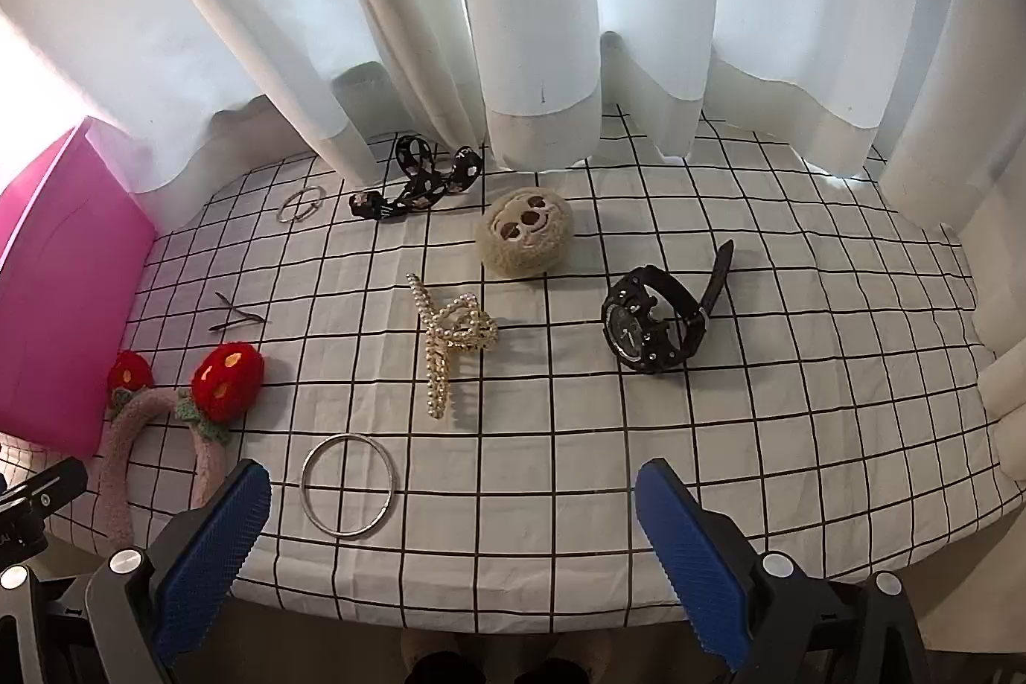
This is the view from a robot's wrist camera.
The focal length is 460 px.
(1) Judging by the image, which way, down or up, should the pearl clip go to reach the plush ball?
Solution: up
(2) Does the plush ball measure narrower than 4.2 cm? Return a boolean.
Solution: false
